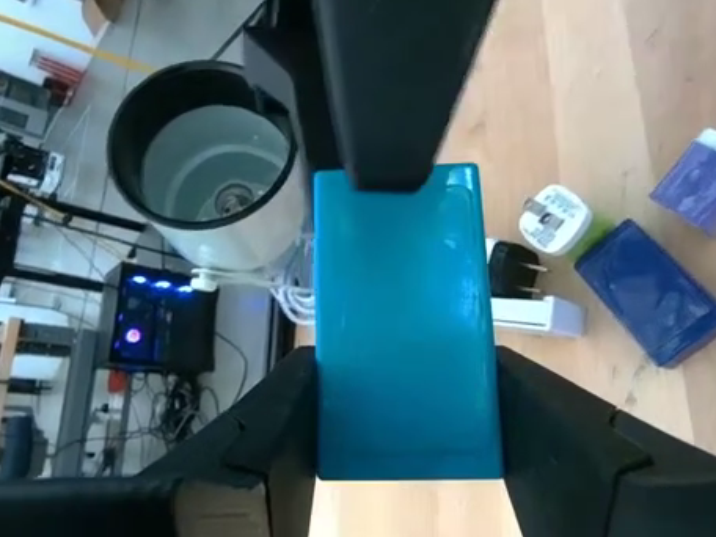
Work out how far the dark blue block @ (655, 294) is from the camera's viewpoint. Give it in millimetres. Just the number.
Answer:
221
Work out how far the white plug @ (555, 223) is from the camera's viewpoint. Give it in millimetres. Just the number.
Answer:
243
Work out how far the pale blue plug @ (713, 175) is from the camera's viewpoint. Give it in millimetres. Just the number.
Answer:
203
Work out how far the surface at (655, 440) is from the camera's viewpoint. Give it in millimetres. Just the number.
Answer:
66
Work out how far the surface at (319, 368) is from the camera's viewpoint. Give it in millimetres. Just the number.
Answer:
98
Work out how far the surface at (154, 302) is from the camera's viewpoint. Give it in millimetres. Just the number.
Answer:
2382
